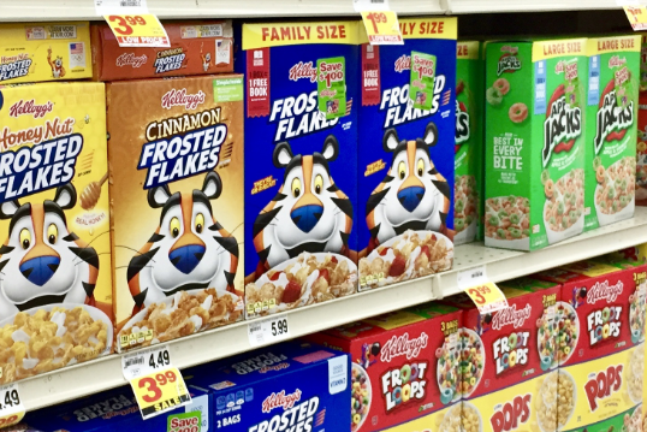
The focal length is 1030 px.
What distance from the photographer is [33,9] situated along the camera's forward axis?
125cm

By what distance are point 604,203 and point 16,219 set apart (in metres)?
1.41

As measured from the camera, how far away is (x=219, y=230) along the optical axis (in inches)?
60.5

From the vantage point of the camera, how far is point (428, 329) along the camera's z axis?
1.89m

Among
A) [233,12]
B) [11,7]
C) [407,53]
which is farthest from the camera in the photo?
[407,53]

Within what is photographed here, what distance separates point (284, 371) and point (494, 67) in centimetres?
80

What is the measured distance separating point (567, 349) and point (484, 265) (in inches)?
13.2

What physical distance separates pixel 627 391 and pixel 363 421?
0.82 meters

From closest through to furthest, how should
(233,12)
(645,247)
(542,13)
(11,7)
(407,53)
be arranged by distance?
(11,7)
(233,12)
(407,53)
(645,247)
(542,13)

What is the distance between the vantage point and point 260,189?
1591mm

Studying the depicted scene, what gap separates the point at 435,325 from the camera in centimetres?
190

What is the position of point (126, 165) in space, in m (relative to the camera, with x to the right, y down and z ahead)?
(-0.27, -0.07, 1.40)

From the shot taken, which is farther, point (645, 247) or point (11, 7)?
point (645, 247)

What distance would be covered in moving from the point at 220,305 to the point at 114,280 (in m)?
0.20

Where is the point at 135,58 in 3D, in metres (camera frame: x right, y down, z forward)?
(-0.26, -0.22, 1.40)

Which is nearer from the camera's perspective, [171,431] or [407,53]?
[171,431]

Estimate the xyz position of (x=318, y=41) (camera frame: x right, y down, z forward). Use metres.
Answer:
(-0.01, -0.28, 1.63)

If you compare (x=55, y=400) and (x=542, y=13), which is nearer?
(x=55, y=400)

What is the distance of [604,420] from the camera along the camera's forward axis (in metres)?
2.31

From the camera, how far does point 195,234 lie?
1.51 meters

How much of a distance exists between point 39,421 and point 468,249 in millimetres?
1005

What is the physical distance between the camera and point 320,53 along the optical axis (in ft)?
5.38

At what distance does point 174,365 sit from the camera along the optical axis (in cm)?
147
